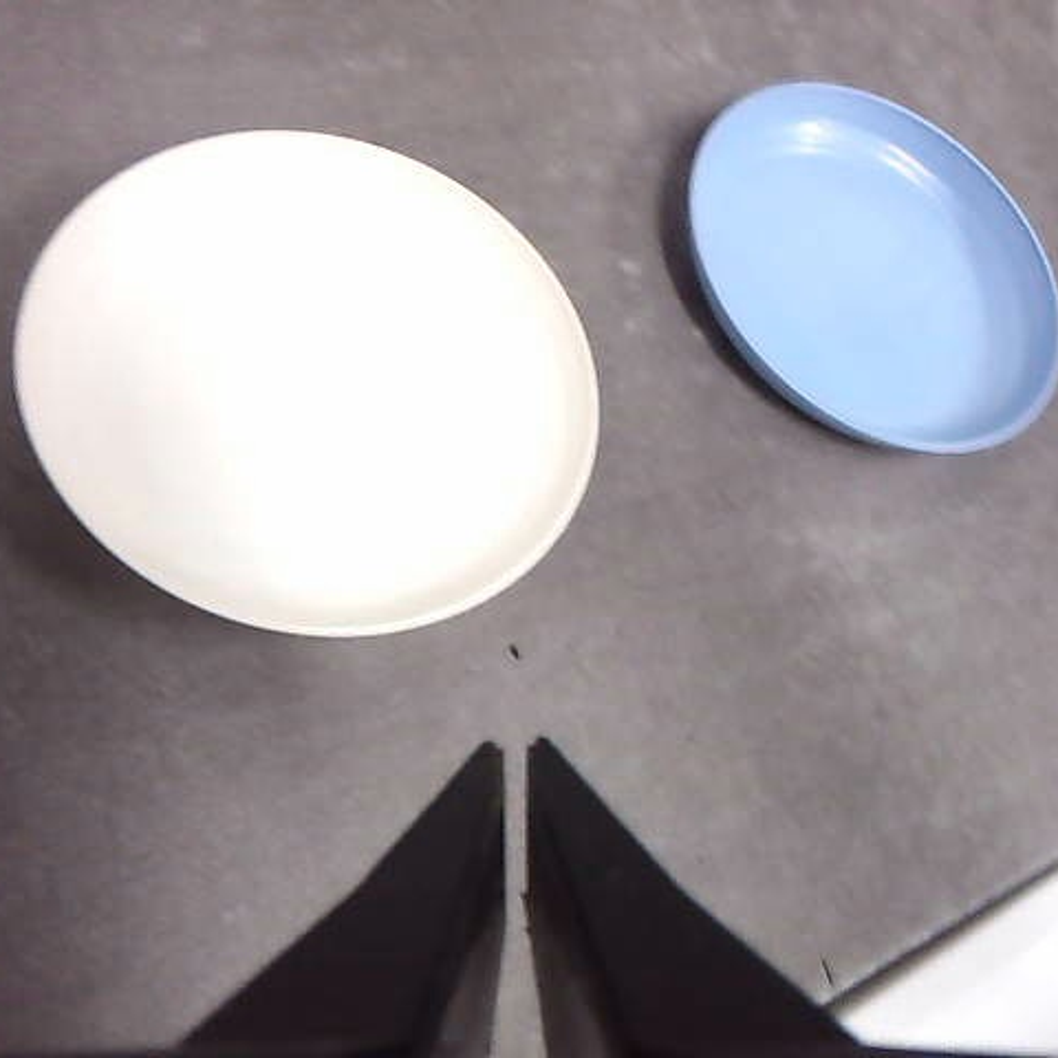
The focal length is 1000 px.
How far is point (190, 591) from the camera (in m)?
0.314
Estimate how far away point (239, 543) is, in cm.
34.5
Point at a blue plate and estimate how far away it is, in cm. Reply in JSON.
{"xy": [876, 270], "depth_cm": 49.5}
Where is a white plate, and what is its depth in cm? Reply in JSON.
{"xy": [307, 386], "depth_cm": 37.9}
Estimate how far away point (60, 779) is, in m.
0.304
